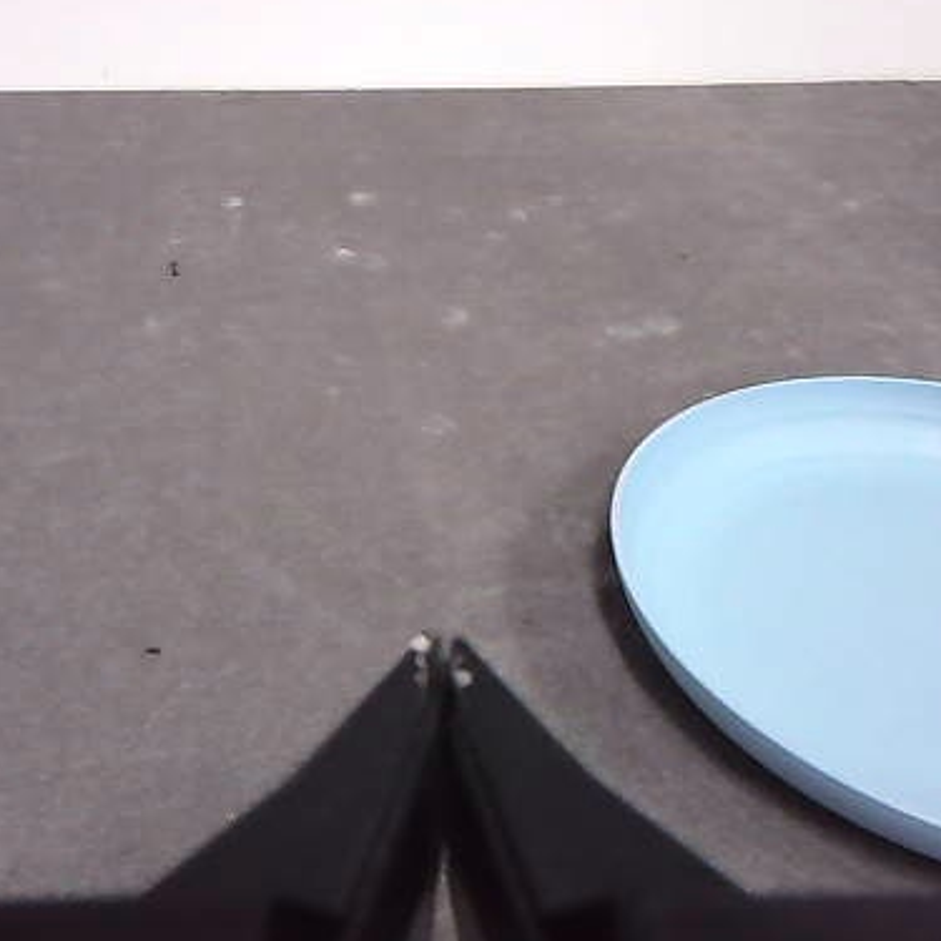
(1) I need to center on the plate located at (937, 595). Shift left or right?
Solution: right
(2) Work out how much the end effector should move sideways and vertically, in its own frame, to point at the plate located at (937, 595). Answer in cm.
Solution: 14.0 right and 8.0 down
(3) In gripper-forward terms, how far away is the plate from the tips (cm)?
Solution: 17.3
